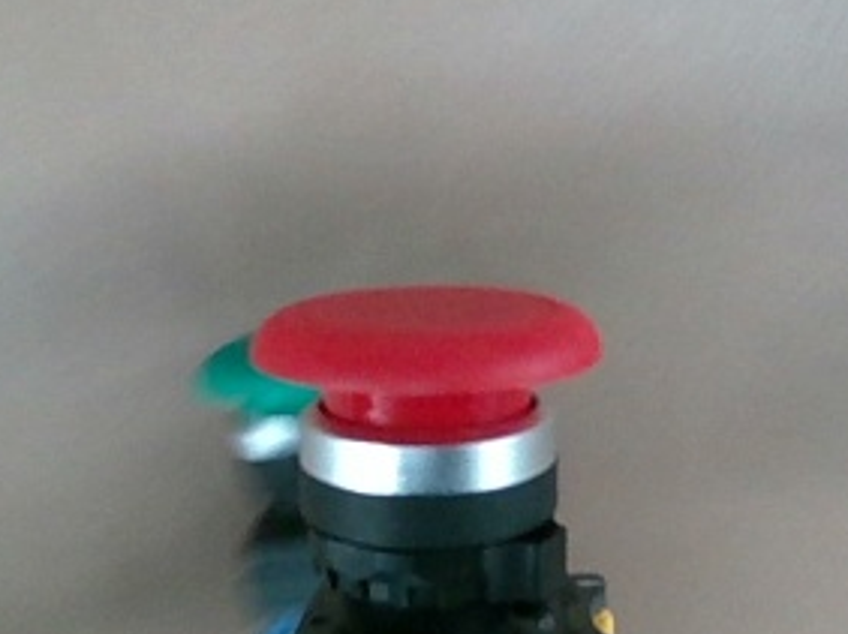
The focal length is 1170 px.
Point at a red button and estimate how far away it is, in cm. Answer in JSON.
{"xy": [410, 365], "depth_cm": 13.5}
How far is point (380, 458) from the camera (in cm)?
13.4
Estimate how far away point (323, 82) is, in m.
0.243
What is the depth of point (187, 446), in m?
0.263
